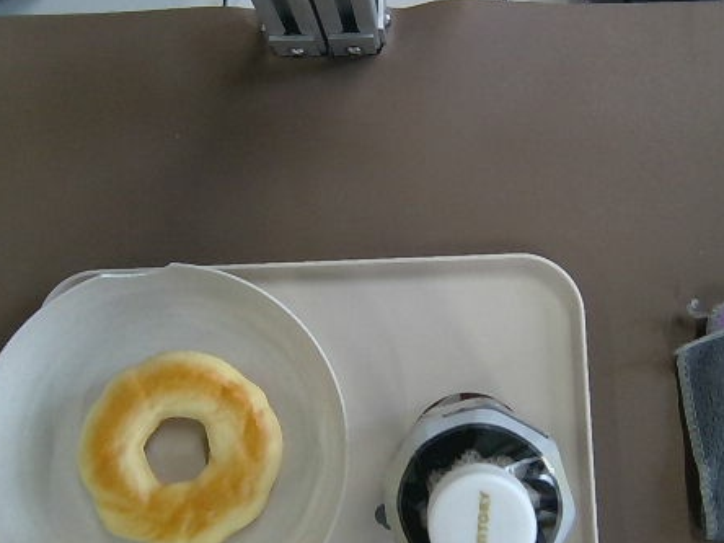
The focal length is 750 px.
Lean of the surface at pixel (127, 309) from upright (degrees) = 58 degrees
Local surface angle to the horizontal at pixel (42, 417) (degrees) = 26 degrees
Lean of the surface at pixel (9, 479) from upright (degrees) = 46 degrees
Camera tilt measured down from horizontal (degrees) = 80 degrees
